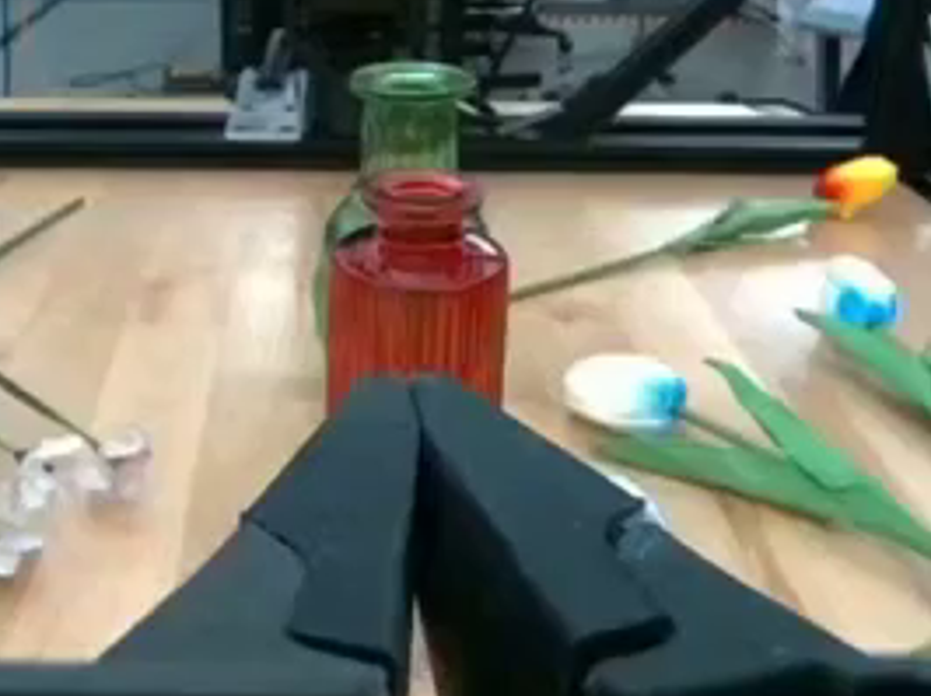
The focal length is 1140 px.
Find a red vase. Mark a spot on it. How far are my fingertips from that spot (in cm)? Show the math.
Where the fingertips would meet: pixel (407, 447), depth ≈ 11.0 cm
Red vase: pixel (421, 274), depth ≈ 31.5 cm
Forward = object depth − fingertip depth = 31.5 − 11.0 = 20.5 cm
Right of the fingertips ≈ 2.3 cm
Down from the fingertips ≈ -1.2 cm
Distance = √(forward² + right² + down²) = √(20.5² + 2.3² + (-1.2)²) = 20.7 cm
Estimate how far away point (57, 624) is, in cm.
35.2
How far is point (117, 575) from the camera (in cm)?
37.4
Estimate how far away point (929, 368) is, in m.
0.472
